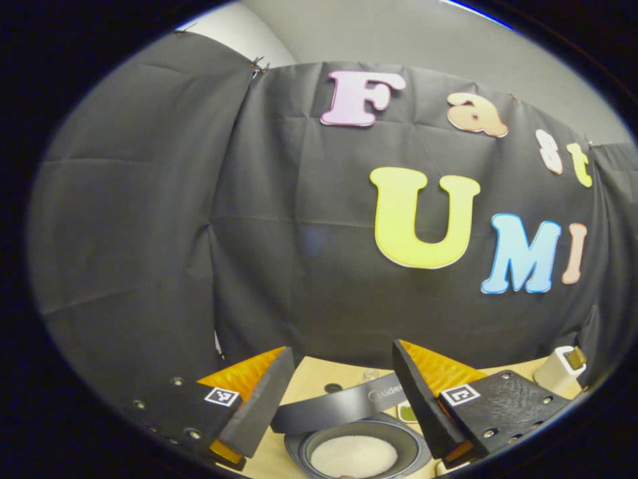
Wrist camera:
1. For this image, is pixel x=250, y=267 less than 1 metre away from the camera? (Y/N)
Y
2. What's the camera-distance offset of pixel x=466, y=305 beyond pixel x=407, y=364? Tell me briefly.
Roughly 0.471 metres farther from the camera.
3. What's the camera depth reading for pixel x=479, y=237? Tell me briefly.
That's 0.541 metres.
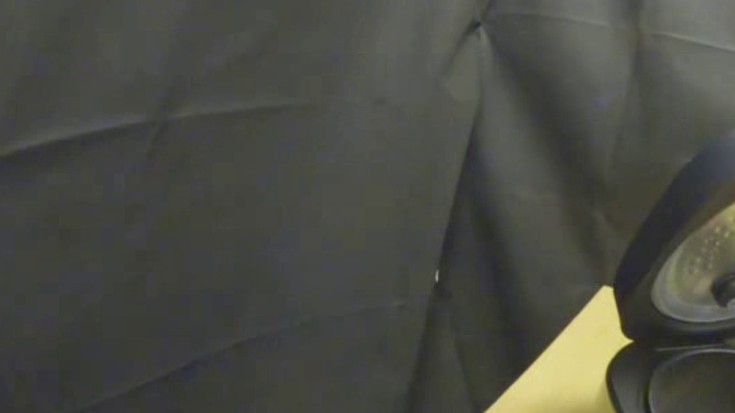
4. For this image, is pixel x=429, y=410 less than 0.5 metres away from the camera? (Y/N)
N
5. What's the camera-distance offset of pixel x=231, y=376 beyond pixel x=689, y=302? Tell me briefly.
Roughly 0.373 metres farther from the camera.
6. What's the camera depth reading for pixel x=479, y=278? Tell me briefly.
That's 0.950 metres.
